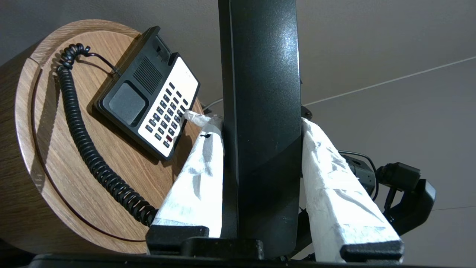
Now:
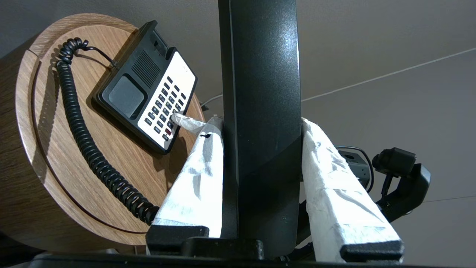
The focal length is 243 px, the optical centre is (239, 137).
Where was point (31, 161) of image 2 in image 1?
[29, 170]
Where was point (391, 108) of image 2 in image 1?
[397, 114]
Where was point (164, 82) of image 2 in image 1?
[166, 88]
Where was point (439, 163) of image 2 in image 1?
[445, 172]
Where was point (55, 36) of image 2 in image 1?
[56, 43]
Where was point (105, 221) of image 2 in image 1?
[103, 229]
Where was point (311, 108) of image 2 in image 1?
[315, 113]
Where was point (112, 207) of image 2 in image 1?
[110, 216]
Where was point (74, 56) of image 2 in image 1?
[75, 61]
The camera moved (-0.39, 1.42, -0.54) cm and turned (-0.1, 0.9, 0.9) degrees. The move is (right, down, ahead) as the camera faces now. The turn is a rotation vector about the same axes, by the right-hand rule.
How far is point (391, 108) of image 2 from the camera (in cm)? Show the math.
In image 1: (397, 114)
Lens distortion: small
Corrected for the turn = (397, 114) rotated by (0.1, -0.9, -0.9) degrees = (391, 111)
Disparity in y = 111 - 108 = 3 px, too small to triangulate
Depth by eye ≈ 98.0 cm
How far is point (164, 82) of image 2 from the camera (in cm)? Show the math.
In image 1: (166, 88)
Lens distortion: small
Corrected for the turn = (166, 88) rotated by (0.1, -0.9, -0.9) degrees = (161, 89)
Disparity in y = 89 - 82 = 7 px, too small to triangulate
Depth by eye ≈ 45.5 cm
